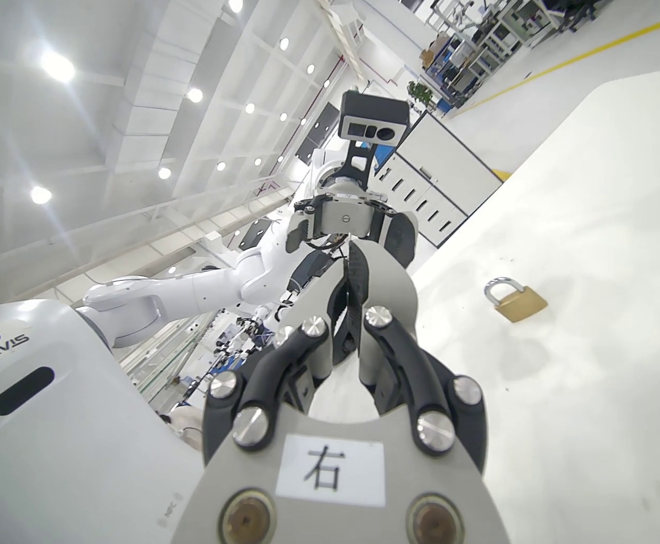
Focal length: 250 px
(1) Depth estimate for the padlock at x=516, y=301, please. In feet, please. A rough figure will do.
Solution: 1 ft.
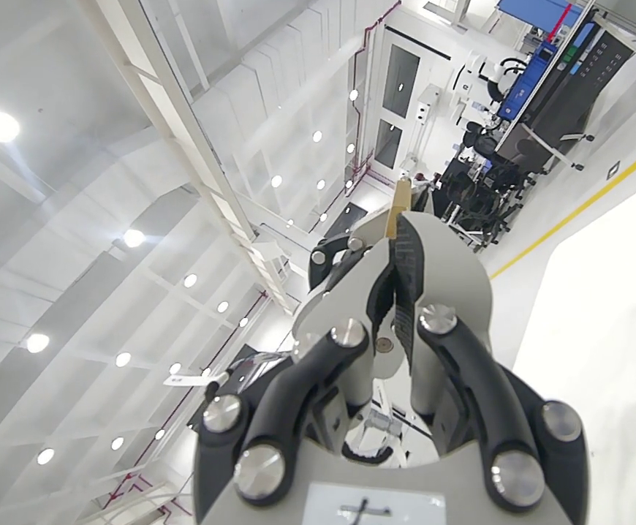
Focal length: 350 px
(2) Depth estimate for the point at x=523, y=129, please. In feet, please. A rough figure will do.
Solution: 10 ft.
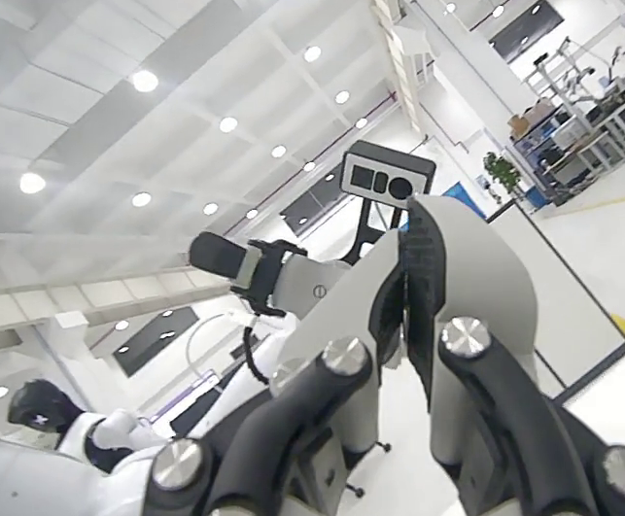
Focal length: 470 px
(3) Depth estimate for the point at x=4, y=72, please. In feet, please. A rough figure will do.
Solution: 11 ft.
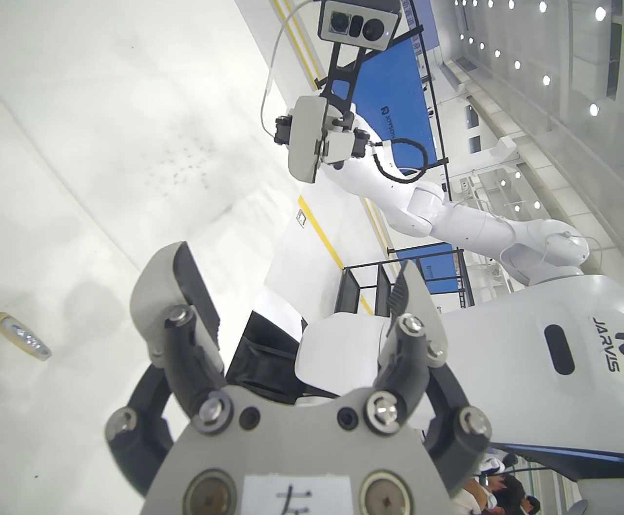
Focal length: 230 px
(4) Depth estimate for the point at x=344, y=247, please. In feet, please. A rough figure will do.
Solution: 9 ft.
